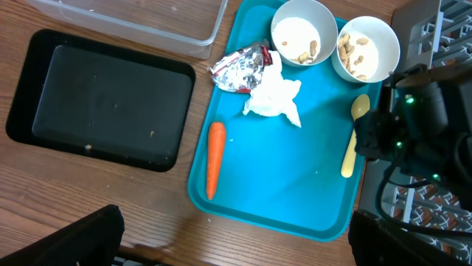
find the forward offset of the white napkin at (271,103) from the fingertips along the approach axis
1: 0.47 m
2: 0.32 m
2
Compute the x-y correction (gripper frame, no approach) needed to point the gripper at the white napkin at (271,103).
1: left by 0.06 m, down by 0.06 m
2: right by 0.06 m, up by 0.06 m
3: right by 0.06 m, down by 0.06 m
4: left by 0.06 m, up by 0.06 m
3
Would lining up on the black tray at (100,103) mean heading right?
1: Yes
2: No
2
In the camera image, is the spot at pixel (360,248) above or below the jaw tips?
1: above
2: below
2
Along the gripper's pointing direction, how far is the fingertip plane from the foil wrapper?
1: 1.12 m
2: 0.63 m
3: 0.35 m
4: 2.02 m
3
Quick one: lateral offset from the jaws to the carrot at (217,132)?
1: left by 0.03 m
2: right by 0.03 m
1
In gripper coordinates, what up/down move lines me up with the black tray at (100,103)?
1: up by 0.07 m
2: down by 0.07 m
2
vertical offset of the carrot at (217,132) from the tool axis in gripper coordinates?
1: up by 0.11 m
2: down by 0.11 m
2
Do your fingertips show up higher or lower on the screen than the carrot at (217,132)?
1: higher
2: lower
2
